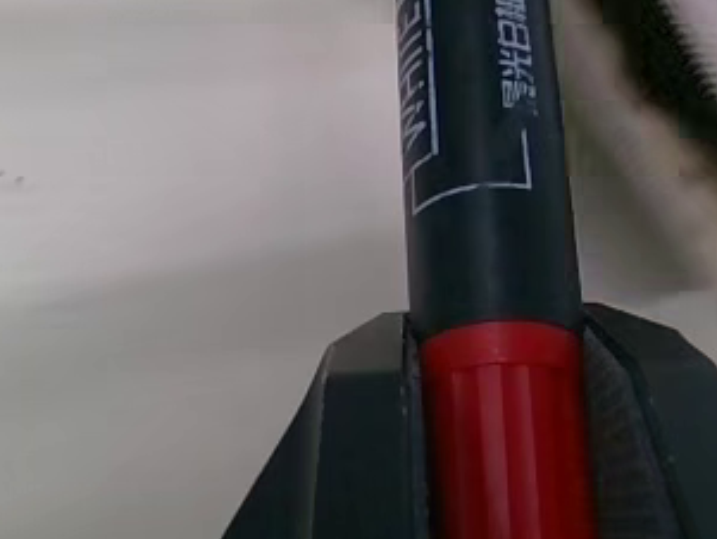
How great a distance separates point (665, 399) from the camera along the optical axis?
0.072m

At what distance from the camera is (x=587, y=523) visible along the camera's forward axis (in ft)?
0.255

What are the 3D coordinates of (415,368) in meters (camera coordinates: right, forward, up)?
(0.005, 0.086, -0.009)

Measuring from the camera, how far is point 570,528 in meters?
0.077

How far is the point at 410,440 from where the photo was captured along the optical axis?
0.231ft

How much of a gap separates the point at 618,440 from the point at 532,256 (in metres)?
0.021

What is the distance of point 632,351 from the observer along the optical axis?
0.080 meters

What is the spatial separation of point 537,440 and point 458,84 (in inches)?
1.48

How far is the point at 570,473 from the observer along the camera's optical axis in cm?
7.9

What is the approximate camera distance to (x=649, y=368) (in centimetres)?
7.7

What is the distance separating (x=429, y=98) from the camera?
3.83 inches

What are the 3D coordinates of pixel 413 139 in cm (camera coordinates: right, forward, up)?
(0.6, 9.8, 1.3)

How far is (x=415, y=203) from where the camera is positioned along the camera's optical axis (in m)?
0.095

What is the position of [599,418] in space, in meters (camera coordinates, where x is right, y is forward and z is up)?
(0.021, 0.080, -0.013)
